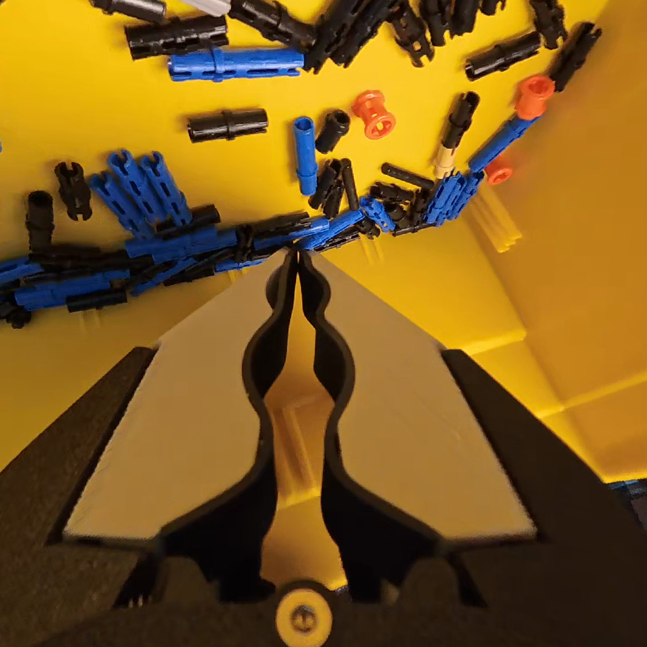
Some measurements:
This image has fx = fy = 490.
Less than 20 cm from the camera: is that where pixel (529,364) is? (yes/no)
Yes.
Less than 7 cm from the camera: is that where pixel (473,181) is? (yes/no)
No.
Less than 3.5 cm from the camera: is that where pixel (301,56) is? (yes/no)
No.
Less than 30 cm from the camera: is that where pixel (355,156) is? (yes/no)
Yes.
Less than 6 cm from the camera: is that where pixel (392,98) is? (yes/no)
No.
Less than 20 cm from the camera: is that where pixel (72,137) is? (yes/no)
Yes.
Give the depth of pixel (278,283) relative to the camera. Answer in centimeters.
Roughly 11.7 cm.
